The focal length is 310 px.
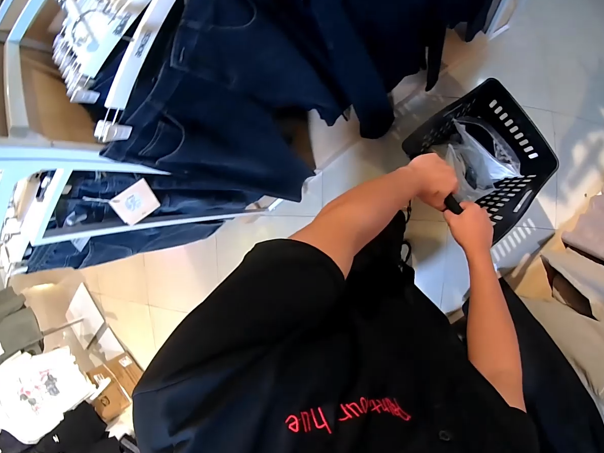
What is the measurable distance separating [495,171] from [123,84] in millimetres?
1068

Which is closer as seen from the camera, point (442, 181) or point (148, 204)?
point (442, 181)

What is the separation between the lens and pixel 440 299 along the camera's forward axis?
132.0 cm

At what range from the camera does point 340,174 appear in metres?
1.47

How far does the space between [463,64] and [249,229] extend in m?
1.38

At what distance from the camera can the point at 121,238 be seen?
723 millimetres

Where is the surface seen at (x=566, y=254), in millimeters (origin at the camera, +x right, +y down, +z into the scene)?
(1141, 84, 977)

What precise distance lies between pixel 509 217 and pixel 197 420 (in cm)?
96.2

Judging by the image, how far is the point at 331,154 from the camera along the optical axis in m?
1.41

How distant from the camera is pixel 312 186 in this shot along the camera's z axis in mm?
1477

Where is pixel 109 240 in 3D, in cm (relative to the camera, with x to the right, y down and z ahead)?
(-49.2, 2.5, 68.7)

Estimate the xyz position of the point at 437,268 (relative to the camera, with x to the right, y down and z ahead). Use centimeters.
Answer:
(63.7, 18.6, 135.5)

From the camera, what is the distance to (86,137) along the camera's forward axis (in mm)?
409

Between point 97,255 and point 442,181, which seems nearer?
point 442,181

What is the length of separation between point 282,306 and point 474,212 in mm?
454

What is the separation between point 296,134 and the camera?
138.5cm

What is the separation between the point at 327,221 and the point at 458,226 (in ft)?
1.05

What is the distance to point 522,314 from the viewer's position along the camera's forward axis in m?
0.78

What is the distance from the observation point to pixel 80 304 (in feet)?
6.60

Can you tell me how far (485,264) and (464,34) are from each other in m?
1.29
